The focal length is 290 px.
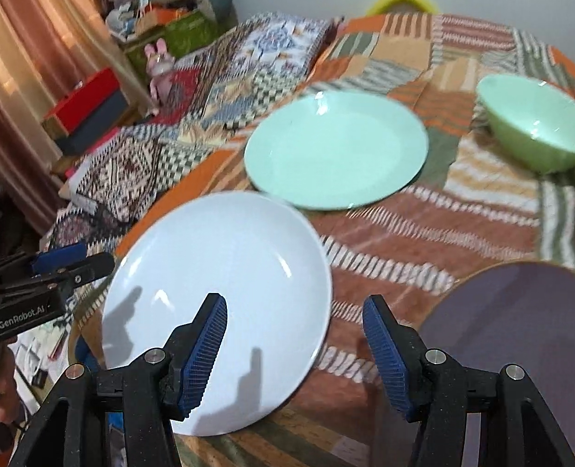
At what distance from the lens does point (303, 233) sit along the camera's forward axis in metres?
0.20

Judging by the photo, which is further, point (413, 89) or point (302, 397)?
point (413, 89)

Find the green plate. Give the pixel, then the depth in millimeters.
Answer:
(336, 148), 277 millimeters

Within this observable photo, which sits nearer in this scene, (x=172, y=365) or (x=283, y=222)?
(x=172, y=365)

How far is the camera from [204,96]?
66.0 cm

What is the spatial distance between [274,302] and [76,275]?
0.14 meters

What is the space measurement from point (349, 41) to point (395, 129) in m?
0.41

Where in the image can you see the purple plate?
(532, 360)

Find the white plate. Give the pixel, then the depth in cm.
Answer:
(239, 256), 22.2 cm

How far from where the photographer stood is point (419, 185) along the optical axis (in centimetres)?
21.4

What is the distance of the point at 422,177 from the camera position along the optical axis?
21.9 cm

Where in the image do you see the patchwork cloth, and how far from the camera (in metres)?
[394,244], 0.190 metres

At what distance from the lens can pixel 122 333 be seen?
0.20 meters

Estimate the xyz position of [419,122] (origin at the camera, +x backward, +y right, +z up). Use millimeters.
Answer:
(-255, 134, 113)

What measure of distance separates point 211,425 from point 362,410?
3.53 inches

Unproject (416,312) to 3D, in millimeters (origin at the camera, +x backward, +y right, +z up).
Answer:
(-156, 78, -48)

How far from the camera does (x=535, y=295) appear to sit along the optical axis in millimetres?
120

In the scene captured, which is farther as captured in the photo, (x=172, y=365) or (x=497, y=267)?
(x=497, y=267)

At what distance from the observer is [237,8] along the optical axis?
123.0 cm

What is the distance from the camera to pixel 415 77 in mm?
394

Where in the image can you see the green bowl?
(539, 126)

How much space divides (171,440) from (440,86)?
0.44 meters
